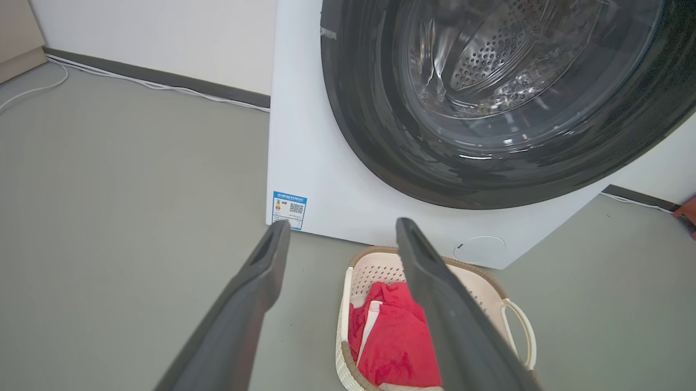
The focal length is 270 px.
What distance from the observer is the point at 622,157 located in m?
0.399

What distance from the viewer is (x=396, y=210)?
1.850 feet

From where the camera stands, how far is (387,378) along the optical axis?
0.430 metres

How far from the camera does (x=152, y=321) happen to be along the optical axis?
18.80 inches

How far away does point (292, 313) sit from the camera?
1.815 ft

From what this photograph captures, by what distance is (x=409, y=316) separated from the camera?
483mm

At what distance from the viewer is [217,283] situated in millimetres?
558

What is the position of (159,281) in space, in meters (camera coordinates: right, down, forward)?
(-0.381, 0.154, 0.533)

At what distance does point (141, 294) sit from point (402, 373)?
1.664 ft

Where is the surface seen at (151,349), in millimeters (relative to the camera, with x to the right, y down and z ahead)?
(-336, 248, 446)

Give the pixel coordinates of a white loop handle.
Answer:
[519,331]

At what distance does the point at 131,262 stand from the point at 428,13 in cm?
69.5

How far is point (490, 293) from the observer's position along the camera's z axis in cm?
50.4
